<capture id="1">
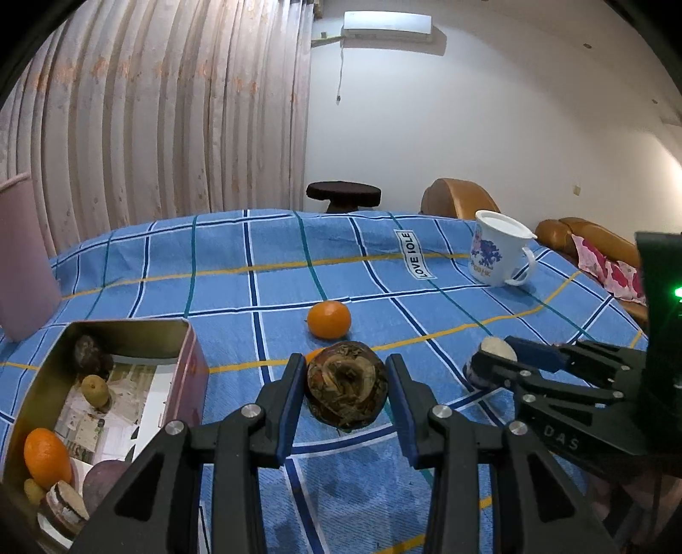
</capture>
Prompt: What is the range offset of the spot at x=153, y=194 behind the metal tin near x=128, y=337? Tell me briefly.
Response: About 0.743 meters further away.

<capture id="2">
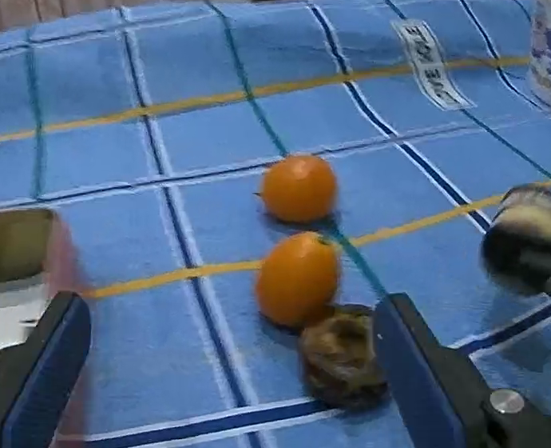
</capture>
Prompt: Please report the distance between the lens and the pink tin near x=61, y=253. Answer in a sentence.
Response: The pink tin near x=61, y=253 sits about 0.177 meters away.

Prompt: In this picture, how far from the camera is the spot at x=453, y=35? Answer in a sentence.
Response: The depth is 0.390 meters.

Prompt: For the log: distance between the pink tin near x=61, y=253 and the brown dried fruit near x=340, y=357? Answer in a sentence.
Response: My estimate is 0.111 meters.

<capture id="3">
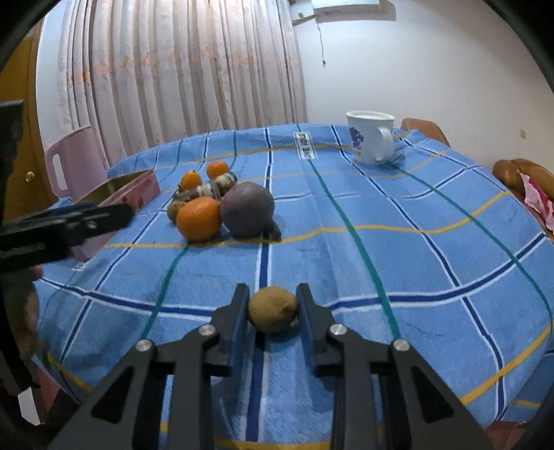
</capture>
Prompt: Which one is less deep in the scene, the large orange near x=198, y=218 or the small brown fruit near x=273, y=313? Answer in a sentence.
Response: The small brown fruit is nearer.

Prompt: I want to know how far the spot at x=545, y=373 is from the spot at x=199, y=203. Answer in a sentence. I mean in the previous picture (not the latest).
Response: I'd say 0.196 meters.

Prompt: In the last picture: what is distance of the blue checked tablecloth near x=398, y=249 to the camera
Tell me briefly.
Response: Depth: 0.149 meters.

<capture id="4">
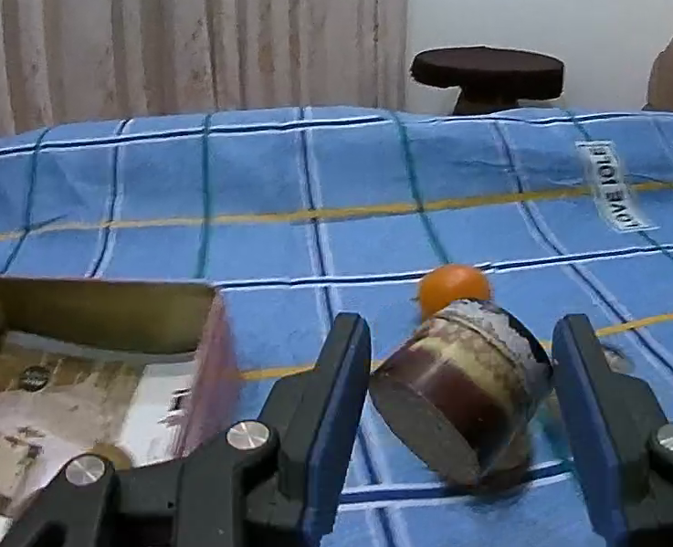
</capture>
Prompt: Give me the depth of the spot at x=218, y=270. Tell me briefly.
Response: Depth: 0.354 meters.

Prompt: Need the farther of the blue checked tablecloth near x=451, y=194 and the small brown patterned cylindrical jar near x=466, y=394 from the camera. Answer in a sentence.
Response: It's the blue checked tablecloth.

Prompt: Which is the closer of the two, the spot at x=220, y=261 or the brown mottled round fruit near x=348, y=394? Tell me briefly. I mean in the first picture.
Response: Should be the brown mottled round fruit near x=348, y=394.

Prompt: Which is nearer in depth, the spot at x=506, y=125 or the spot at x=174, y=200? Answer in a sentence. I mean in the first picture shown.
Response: The spot at x=174, y=200 is closer.

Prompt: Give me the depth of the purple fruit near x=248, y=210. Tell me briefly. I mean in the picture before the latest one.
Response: Around 0.173 meters.

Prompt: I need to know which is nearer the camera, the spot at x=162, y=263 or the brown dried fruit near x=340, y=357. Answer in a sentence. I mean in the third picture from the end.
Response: That would be the brown dried fruit near x=340, y=357.

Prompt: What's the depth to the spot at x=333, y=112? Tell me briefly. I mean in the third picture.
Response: 2.210 meters from the camera.

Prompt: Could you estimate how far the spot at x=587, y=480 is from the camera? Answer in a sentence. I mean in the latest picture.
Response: I'd say 0.082 meters.

